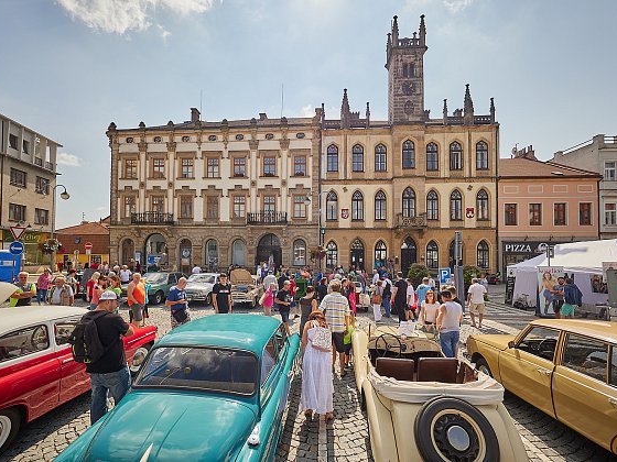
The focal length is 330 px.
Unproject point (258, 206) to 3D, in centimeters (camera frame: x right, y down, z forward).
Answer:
(-456, -225, 2972)

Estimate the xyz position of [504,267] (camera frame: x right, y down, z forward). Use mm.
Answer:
(16776, 3162, 28894)

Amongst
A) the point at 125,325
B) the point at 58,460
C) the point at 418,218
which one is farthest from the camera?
the point at 418,218

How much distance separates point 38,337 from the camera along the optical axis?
4689 millimetres

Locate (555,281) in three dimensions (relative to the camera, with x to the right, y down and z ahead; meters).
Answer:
(10.24, 2.07, 14.01)

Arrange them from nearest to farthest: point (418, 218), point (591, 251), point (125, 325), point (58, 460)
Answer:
point (58, 460) → point (125, 325) → point (591, 251) → point (418, 218)

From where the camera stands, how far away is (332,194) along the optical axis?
29719mm

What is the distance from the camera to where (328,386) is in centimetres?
487

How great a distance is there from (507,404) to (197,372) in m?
5.41

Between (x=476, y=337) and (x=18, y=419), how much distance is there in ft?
25.0

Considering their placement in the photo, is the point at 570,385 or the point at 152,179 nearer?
the point at 570,385

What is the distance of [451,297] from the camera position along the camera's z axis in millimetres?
6951

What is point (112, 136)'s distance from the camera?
30718 millimetres

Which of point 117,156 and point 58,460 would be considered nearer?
point 58,460

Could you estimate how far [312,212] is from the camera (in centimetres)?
2935

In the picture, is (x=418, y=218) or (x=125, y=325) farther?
(x=418, y=218)

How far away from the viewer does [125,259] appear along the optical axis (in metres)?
30.2

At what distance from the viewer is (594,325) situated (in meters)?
4.90

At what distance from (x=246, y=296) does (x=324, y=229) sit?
14281 mm

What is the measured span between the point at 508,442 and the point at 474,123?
1231 inches

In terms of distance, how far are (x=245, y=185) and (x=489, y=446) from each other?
2846 centimetres

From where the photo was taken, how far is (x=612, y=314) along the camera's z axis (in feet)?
24.0

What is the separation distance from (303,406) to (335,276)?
29.5ft
